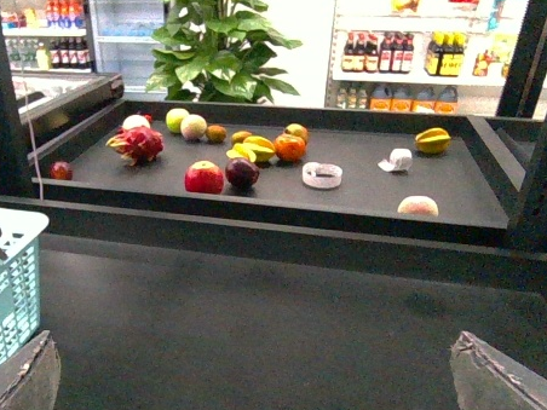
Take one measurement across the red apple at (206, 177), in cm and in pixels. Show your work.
Actual size ≈ 8.9 cm
Edge pixels: (185, 177), (223, 177)
Size in the image = 223 - 185 = 38 px
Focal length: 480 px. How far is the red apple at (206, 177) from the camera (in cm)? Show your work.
Depth = focal length × actual size / size in the image = 480 × 8.9 / 38 = 112.4 cm
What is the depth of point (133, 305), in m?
0.818
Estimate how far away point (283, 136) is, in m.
1.362
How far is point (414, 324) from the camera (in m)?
0.770
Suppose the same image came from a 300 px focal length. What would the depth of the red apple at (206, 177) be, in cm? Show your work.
Depth = focal length × actual size / size in the image = 300 × 8.9 / 38 = 70.3 cm
